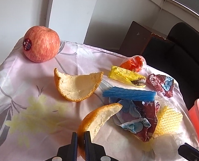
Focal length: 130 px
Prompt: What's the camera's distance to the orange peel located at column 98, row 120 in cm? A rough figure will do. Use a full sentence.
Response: Seen from the camera, the orange peel located at column 98, row 120 lies at a depth of 13 centimeters.

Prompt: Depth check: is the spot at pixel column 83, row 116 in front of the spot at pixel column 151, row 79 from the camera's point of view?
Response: yes

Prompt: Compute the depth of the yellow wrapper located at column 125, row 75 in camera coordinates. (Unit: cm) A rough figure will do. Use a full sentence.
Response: From the viewpoint of this photo, the yellow wrapper located at column 125, row 75 is 29 centimeters away.

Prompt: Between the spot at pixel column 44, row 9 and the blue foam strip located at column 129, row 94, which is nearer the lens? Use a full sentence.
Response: Comparing the blue foam strip located at column 129, row 94 and the spot at pixel column 44, row 9, the smaller distance from the camera belongs to the blue foam strip located at column 129, row 94.

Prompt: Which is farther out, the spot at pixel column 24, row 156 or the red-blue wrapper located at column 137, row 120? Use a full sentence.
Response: Between the spot at pixel column 24, row 156 and the red-blue wrapper located at column 137, row 120, the more distant from the lens is the red-blue wrapper located at column 137, row 120.

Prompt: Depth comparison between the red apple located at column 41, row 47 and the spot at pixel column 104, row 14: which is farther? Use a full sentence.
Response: Comparing the red apple located at column 41, row 47 with the spot at pixel column 104, row 14, the object at greater depth is the spot at pixel column 104, row 14.

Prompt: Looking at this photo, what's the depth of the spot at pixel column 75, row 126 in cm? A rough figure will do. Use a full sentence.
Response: The spot at pixel column 75, row 126 lies at roughly 17 centimeters from the camera.

